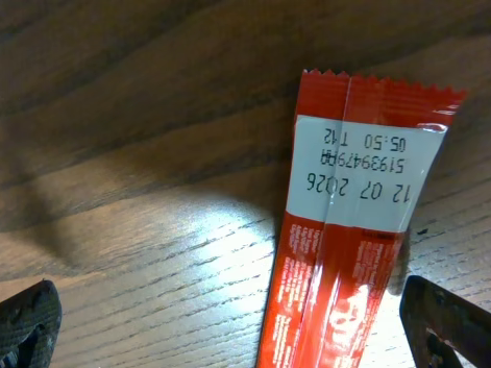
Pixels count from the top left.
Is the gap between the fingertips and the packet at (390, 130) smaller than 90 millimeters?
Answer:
yes
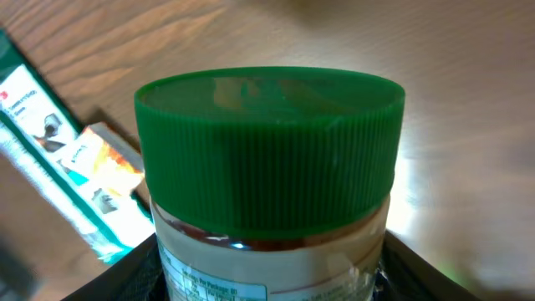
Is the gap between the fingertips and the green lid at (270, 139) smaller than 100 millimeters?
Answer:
yes
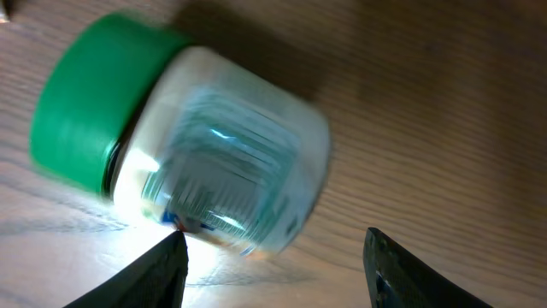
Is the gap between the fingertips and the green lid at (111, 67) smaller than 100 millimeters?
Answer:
yes
